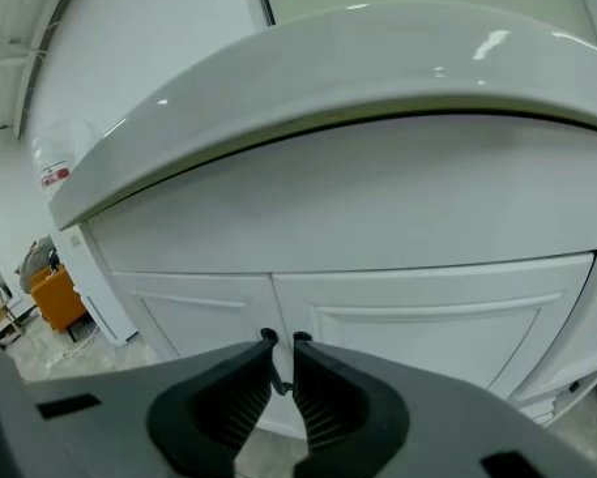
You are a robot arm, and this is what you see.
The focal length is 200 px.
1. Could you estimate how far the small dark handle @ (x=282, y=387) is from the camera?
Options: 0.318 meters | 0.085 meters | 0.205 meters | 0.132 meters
0.205 meters
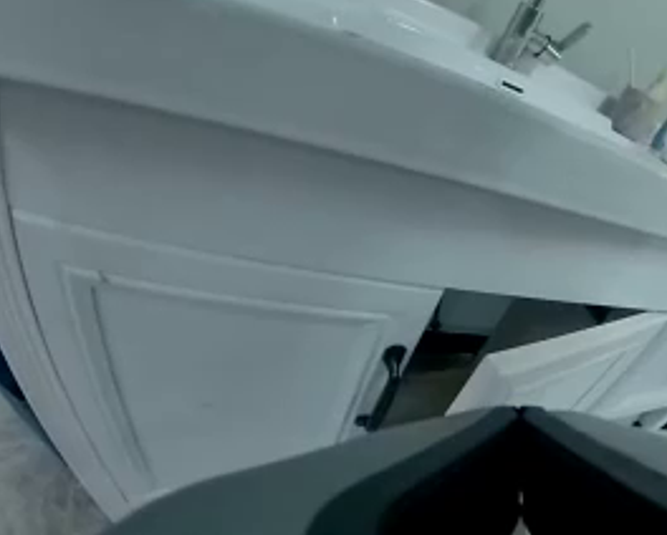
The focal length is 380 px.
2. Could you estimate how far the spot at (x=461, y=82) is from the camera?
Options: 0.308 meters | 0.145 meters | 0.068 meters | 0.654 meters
0.145 meters
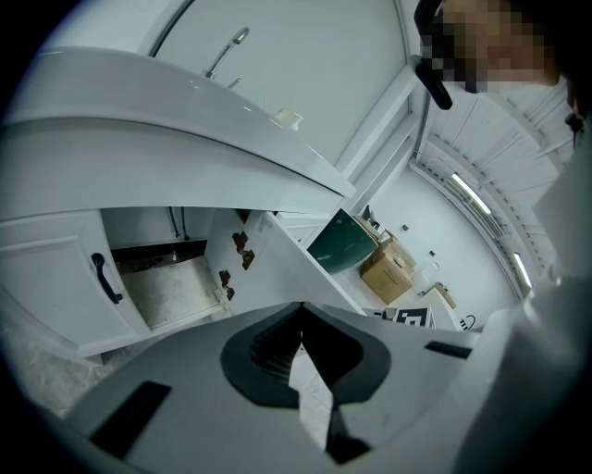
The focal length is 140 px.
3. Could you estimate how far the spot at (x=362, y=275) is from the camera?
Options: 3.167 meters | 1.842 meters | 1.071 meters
1.842 meters
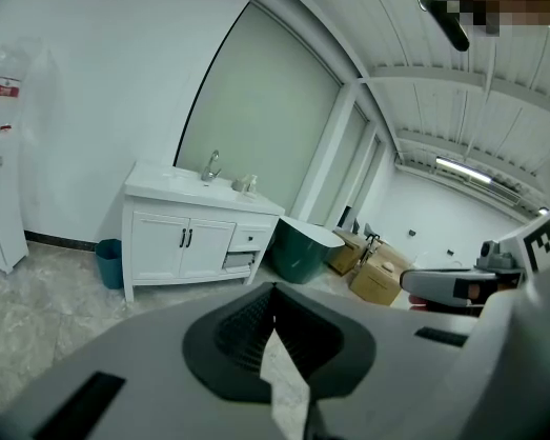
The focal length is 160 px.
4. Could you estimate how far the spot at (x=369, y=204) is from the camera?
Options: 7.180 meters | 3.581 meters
3.581 meters
